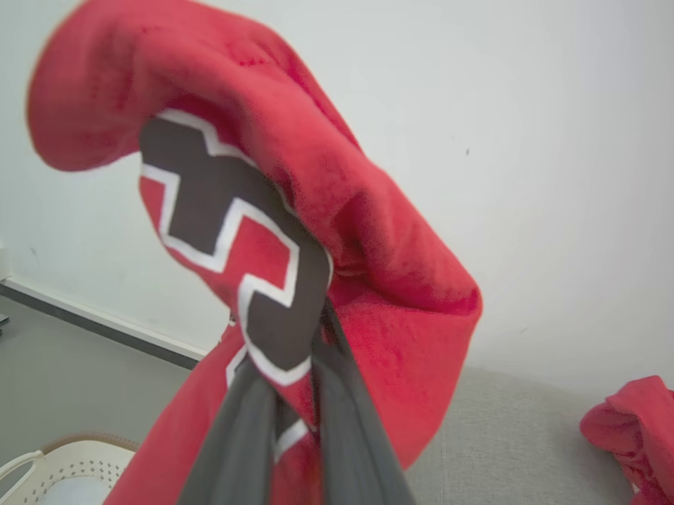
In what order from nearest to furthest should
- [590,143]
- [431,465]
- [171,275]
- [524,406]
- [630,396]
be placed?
[630,396] < [431,465] < [524,406] < [590,143] < [171,275]

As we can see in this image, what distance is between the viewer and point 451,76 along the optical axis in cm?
48.7

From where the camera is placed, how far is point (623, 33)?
17.05 inches

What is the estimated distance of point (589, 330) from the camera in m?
0.56

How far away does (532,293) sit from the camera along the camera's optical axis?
0.56 meters

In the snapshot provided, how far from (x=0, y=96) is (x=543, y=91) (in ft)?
3.25

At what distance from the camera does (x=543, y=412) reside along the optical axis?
39.1 cm

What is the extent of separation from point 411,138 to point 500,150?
0.401 feet

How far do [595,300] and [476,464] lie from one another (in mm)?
357

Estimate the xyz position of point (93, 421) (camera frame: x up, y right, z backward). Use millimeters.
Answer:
(-331, -476, -597)

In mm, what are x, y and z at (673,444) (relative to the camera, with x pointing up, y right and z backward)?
(-145, 257, -255)

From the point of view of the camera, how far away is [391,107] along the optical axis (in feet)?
1.69

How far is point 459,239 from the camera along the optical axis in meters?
0.55

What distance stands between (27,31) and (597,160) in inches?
38.30

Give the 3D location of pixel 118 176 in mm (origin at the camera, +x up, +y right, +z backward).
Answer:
(153, -433, -649)

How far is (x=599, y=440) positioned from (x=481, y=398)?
0.12 m

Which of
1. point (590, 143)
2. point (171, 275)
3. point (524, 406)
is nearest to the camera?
point (524, 406)

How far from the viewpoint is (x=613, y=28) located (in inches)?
17.08

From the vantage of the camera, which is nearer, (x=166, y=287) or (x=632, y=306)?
(x=632, y=306)

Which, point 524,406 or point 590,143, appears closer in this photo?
point 524,406

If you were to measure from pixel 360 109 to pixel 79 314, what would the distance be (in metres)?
0.81

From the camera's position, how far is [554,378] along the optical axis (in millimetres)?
594

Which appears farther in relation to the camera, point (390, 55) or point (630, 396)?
point (390, 55)
